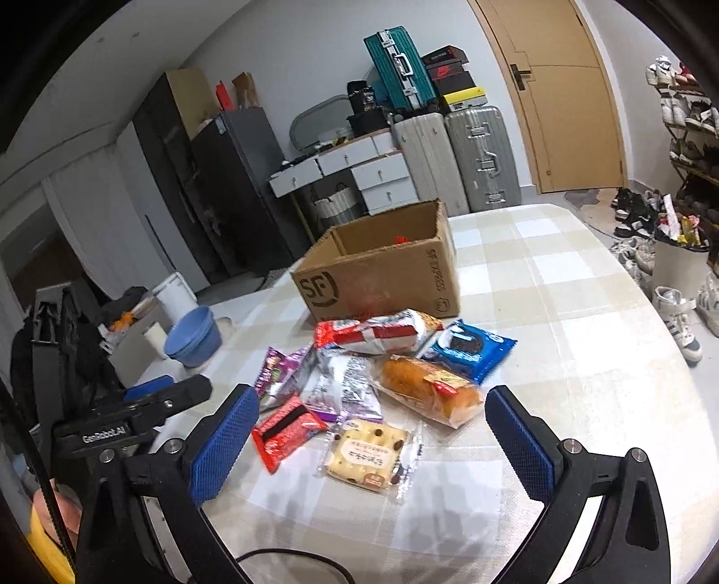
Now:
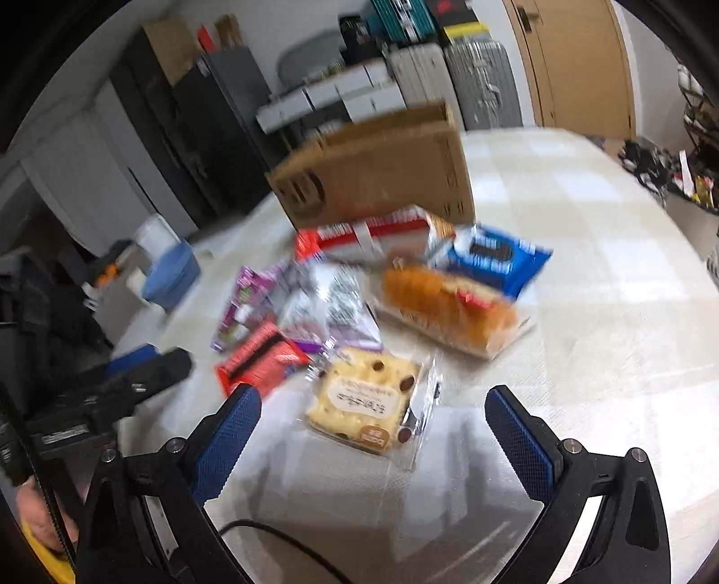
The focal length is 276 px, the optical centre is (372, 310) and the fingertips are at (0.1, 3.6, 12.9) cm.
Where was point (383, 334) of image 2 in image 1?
[383, 409]
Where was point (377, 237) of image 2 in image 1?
[379, 338]
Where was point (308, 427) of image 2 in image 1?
[326, 475]
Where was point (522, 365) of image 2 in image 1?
[483, 432]
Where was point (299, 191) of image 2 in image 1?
[317, 287]
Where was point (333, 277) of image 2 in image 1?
[346, 365]
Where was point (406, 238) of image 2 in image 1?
[400, 340]
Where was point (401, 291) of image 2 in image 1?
[396, 377]
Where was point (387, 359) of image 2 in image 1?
[385, 428]
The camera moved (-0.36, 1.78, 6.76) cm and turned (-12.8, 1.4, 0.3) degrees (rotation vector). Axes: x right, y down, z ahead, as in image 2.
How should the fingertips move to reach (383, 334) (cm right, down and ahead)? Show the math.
Same point in image 1: (383, 409)
Lens distortion: small
With the camera's turn undone = (383, 409) rotated by (12.8, -1.4, -0.3) degrees = (376, 343)
Parallax in y = 343 - 334 = 9 px, too small to triangulate
Depth ≈ 20.0 cm
Right of the camera = (x - centre x) * depth / focal length = (383 - 372) * 20.0 / 276 = 0.8 cm
Down from the camera = (y - centre y) * depth / focal length = (334 - 310) * 20.0 / 276 = 1.7 cm
From the fingertips = (right, down, depth) - fingertips = (0.8, 1.7, 20.0) - (0.1, 3.6, 12.9) = (0.7, -1.9, 7.1) cm
Would the fingertips close on that exact spot? no
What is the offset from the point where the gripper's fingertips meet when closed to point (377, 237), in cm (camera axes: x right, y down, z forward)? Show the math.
Same point in image 1: (379, 338)
Lens distortion: small
With the camera's turn undone = (379, 338) rotated by (12.8, -1.4, -0.3) degrees = (372, 276)
Parallax in y = 276 - 237 = 39 px
Pixels from centre = 276 - 310 = -34 px
Depth = (focal length * move down - pixels from centre * move ahead) / parallax = (276 * 1.78 - (-34) * 6.76) / 39 = (491.28 - (-229.84)) / 39 = 721.12 / 39 = 18.5 cm
Right of the camera = (x - centre x) * depth / focal length = (377 - 372) * 18.5 / 276 = 0.3 cm
Down from the camera = (y - centre y) * depth / focal length = (237 - 310) * 18.5 / 276 = -4.9 cm
From the fingertips = (right, down, depth) - fingertips = (0.3, -4.9, 18.5) - (0.1, 3.6, 12.9) = (0.2, -8.5, 5.6) cm
Would the fingertips close on that exact spot? no
